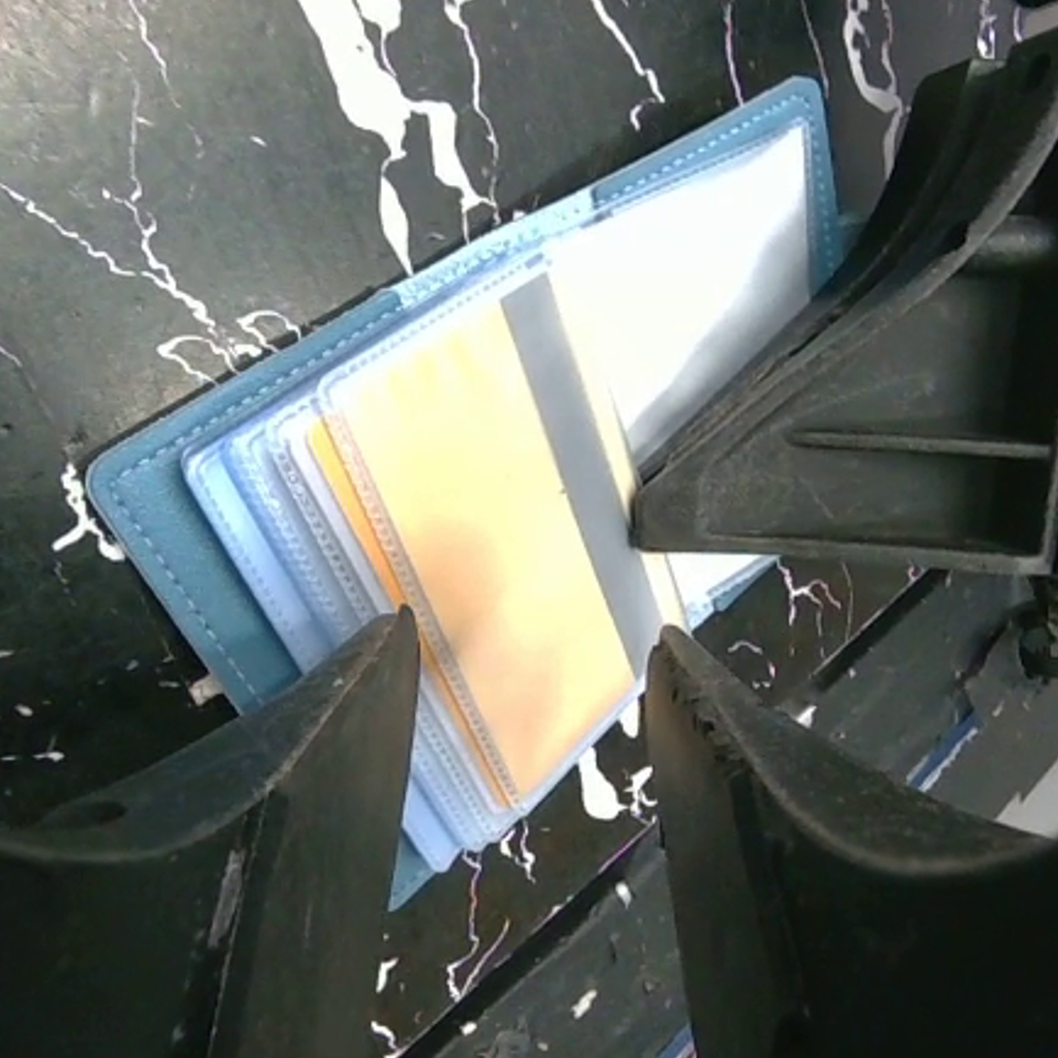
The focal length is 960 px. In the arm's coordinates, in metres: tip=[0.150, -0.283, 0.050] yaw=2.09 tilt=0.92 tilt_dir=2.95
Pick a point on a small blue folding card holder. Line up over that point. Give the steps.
Small blue folding card holder: pixel (142, 494)
Spot straight below the gripper: (441, 609)
Offset right in the picture ≈ -0.046 m
Offset up in the picture ≈ 0.025 m
Picture right, in the arm's axes = (cos(yaw), sin(yaw)) = (cos(2.09), sin(2.09)) = (-0.496, 0.868)
Picture up, in the arm's axes = (-sin(yaw), cos(yaw)) = (-0.868, -0.496)
Move = offset right * picture right + offset up * picture up = -0.046 * (-0.496, 0.868) + 0.025 * (-0.868, -0.496) = (0.001, -0.052) m
Target = tip + move = (0.150, -0.283) + (0.001, -0.052) = (0.151, -0.335) m
Length of the move = sqrt(0.001^2 + (-0.052)^2) = 0.052 m
Lined up before the move (within 0.02 m)? 0.052 >= 0.02, so no
